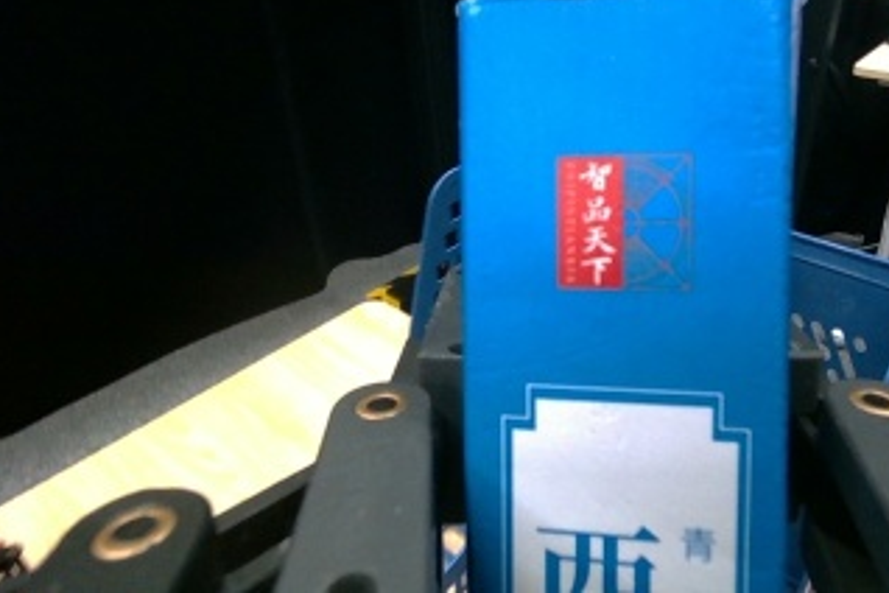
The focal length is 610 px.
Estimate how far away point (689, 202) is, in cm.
6.2
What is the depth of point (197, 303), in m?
1.455
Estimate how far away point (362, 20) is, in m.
1.491
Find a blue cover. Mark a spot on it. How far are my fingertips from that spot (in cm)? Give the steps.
Where the fingertips would meet: at (586, 292), depth ≈ 11.2 cm
Blue cover: at (627, 74), depth ≈ 6.2 cm
Ahead = object depth - fingertip depth = 6.2 - 11.2 = -5.0 cm
Right of the fingertips ≈ 0.0 cm
Down from the fingertips ≈ -2.5 cm
Straight-line distance = √(ahead² + right² + down²) = √((-5.0)² + 0.0² + (-2.5)²) = 5.6 cm
